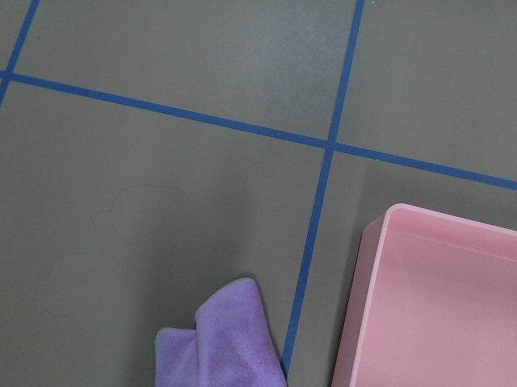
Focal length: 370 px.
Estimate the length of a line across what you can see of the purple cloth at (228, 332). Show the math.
Real size ≈ 11.5 cm
Edge pixels: (158, 332), (268, 332)
Size in the image = 268 - 158 = 110 px
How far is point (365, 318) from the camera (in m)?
0.312
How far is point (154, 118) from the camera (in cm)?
44.3
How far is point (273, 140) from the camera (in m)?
0.438
